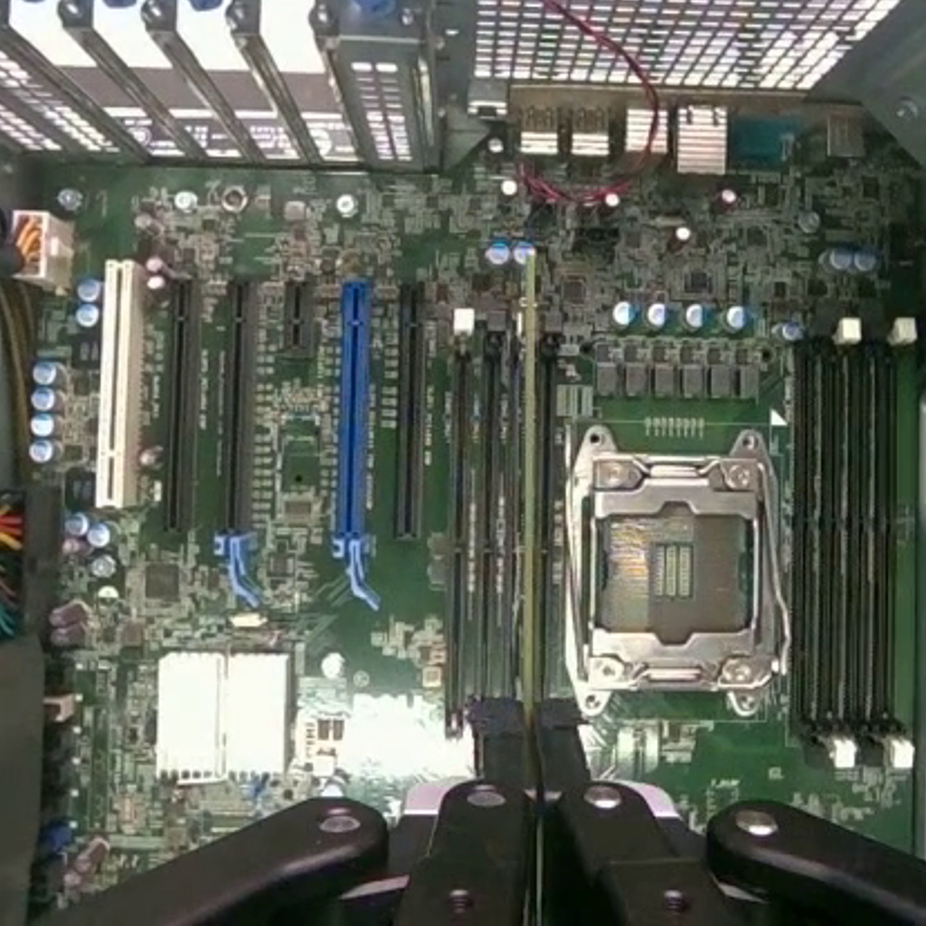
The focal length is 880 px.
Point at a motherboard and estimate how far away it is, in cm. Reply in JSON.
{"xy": [403, 446], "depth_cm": 31.6}
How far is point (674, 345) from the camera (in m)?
0.322
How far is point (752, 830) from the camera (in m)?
0.092
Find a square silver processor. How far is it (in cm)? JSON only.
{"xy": [672, 580], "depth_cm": 31.6}
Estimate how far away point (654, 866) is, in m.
0.083
